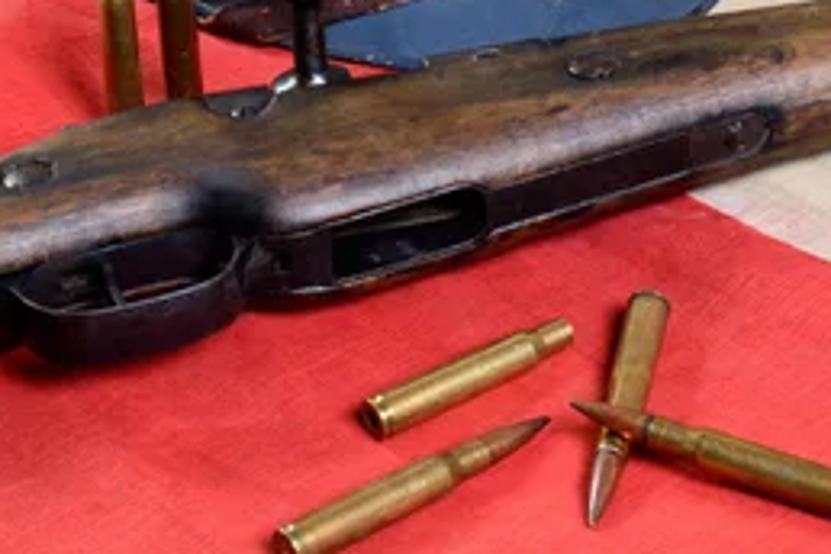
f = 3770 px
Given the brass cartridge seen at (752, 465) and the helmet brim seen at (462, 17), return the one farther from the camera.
the helmet brim
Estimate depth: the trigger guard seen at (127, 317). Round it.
103 centimeters
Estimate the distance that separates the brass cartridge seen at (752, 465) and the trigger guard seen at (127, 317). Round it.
17 centimeters
